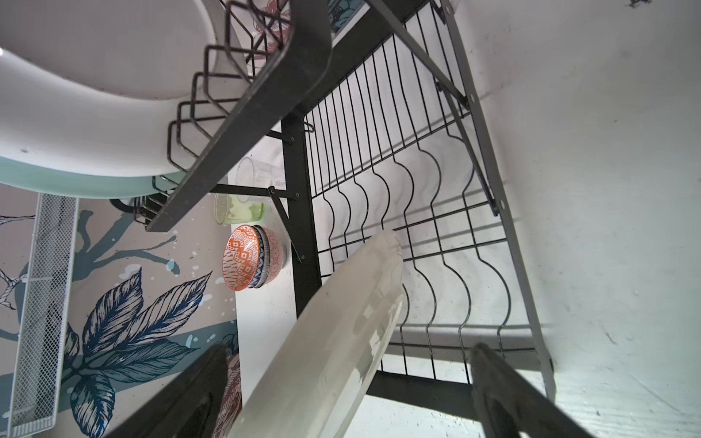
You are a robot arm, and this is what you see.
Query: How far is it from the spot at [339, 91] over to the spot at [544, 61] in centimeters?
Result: 26.4 cm
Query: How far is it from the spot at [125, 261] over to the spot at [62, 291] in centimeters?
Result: 12.8 cm
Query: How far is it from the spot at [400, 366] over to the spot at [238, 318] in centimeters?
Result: 51.3 cm
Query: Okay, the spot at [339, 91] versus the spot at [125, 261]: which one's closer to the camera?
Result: The spot at [339, 91]
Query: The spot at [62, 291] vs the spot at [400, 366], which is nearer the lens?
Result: The spot at [400, 366]
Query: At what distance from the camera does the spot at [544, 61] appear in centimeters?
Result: 23.2 cm
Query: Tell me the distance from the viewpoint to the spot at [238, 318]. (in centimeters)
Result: 66.3 cm
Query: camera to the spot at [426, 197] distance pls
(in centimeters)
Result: 29.3 cm
